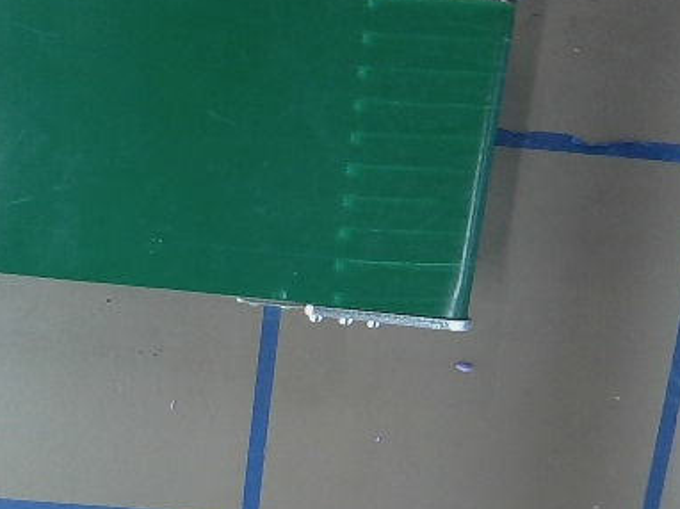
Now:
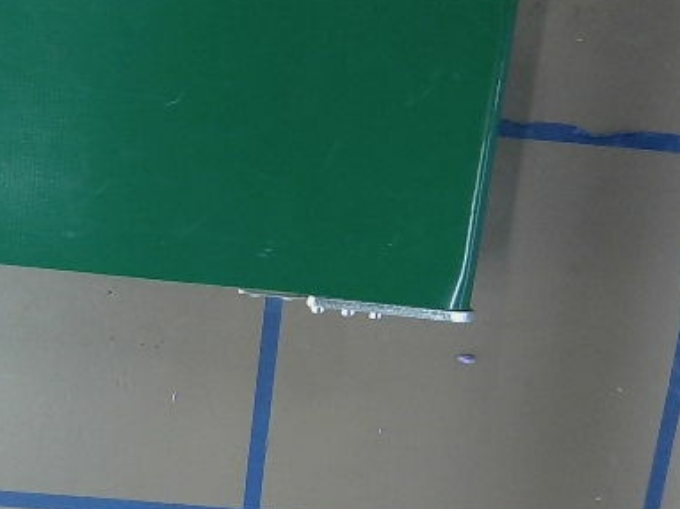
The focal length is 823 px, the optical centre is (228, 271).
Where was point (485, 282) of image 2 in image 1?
[482, 291]
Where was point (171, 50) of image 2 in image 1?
[170, 60]
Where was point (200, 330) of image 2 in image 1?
[198, 338]
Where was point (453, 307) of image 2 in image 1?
[451, 315]
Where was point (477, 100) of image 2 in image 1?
[475, 110]
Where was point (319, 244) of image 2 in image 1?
[317, 253]
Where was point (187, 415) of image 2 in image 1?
[186, 423]
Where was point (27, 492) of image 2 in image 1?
[26, 499]
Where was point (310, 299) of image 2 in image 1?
[308, 308]
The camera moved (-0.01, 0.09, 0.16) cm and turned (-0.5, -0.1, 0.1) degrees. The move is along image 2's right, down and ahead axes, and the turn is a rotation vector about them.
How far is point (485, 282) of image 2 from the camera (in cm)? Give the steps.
In image 1: (482, 291)
Lens distortion: small
With the camera's turn undone = (482, 291) rotated by (0.5, 0.1, -0.1) degrees = (484, 283)
Shift in x = 484 - 485 = -1 px, too small to triangulate
Depth ≈ 46.4 cm
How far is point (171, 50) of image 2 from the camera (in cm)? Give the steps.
In image 1: (170, 60)
Lens distortion: small
With the camera's turn undone = (170, 60) rotated by (0.5, 0.1, -0.1) degrees = (171, 52)
Shift in y = 52 - 50 = 2 px, too small to triangulate
Depth ≈ 37.2 cm
